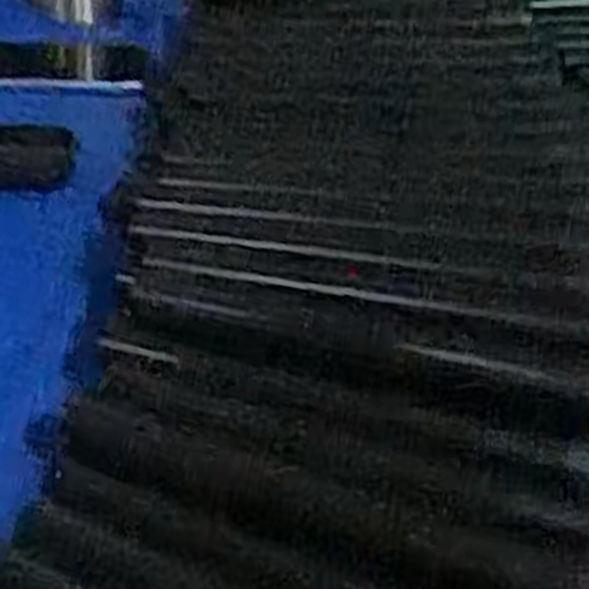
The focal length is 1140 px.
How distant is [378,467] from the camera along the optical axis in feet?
1.50

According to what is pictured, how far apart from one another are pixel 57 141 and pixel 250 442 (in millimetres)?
306

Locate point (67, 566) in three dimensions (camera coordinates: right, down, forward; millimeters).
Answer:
(-85, 103, 445)

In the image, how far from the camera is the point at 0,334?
56.3 centimetres

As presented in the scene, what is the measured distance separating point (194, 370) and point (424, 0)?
45.8 centimetres

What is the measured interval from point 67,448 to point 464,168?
20.40 inches

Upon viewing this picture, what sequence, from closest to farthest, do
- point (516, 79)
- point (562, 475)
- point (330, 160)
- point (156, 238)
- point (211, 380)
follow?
point (562, 475) < point (211, 380) < point (156, 238) < point (516, 79) < point (330, 160)

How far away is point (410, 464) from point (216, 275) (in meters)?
0.13

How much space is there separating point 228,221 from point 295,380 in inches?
4.13

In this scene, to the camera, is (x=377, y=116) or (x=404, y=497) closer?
(x=404, y=497)

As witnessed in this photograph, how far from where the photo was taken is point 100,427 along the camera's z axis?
492mm

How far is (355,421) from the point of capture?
1.537ft

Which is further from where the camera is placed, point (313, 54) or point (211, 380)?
point (313, 54)

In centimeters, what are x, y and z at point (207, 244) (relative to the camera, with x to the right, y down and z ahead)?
(-4.1, -2.4, 54.8)

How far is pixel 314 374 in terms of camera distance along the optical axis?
1.591 ft

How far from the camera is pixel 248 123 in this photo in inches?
39.15

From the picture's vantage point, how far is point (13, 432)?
50.6 centimetres

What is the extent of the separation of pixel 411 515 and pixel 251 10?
0.56 meters

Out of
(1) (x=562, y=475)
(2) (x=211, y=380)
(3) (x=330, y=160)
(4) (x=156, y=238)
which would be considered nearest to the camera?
(1) (x=562, y=475)

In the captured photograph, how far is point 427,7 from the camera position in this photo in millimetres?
859

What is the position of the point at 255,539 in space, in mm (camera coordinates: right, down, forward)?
(-14, 94, 446)

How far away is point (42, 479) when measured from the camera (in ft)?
1.57

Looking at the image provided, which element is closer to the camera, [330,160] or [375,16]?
[375,16]
